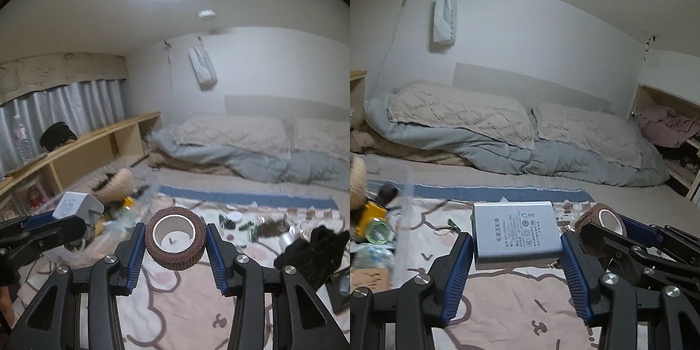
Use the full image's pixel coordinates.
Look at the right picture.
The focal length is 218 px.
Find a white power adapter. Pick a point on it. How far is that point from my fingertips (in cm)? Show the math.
Where the fingertips would meet: pixel (513, 239), depth ≈ 13.1 cm
White power adapter: pixel (515, 234), depth ≈ 11.2 cm
Forward = object depth - fingertip depth = 11.2 - 13.1 = -1.9 cm
Right of the fingertips ≈ 0.1 cm
Down from the fingertips ≈ -0.7 cm
Straight-line distance = sqrt(forward^2 + right^2 + down^2) = sqrt((-1.9)^2 + 0.1^2 + (-0.7)^2) = 2.0 cm
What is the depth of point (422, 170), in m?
0.815
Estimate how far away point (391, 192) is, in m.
0.402
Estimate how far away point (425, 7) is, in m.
0.855
